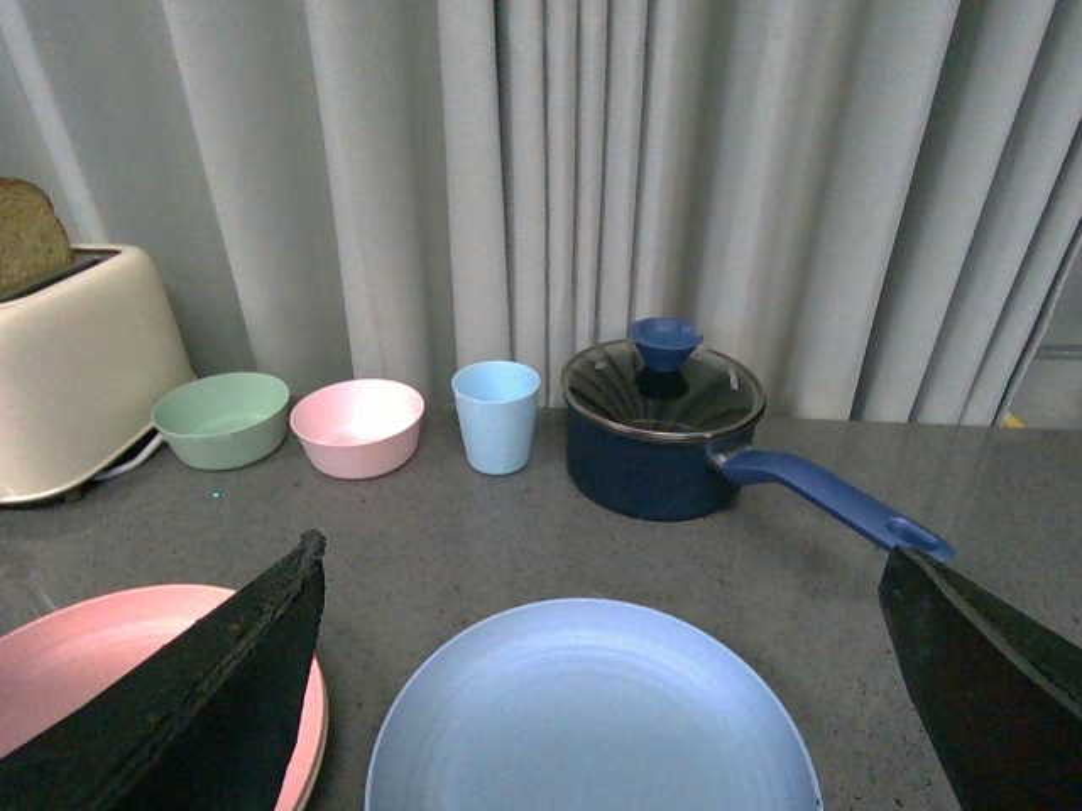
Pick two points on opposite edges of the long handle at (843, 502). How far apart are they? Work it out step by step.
Actual size ≈ 15.3 cm
Endpoints: (734, 454), (952, 551)
Apparent size = √((952 − 734)² + (551 − 454)²) = 239 px
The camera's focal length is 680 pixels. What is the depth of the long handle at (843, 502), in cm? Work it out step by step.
Distance from the camera = focal length × actual size / apparent size = 680 × 15.3 / 239 = 43.5 cm
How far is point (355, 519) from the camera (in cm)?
53.9
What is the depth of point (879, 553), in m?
0.510
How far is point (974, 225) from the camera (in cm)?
56.8
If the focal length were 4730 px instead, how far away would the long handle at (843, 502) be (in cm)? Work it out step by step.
Distance from the camera = focal length × actual size / apparent size = 4730 × 15.3 / 239 = 302.8 cm
